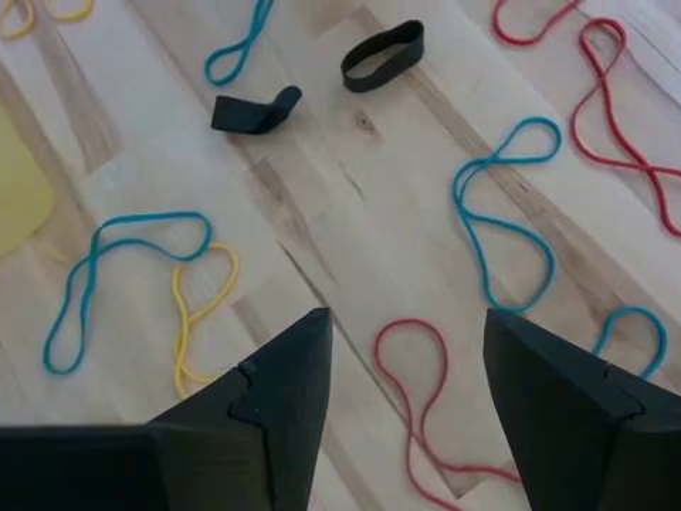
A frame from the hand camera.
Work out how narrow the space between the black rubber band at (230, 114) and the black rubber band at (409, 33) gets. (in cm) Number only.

2.6

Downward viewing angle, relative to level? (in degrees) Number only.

74

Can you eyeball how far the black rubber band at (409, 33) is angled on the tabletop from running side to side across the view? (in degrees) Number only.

29

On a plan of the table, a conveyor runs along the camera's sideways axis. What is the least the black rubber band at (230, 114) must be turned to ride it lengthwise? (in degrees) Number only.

0

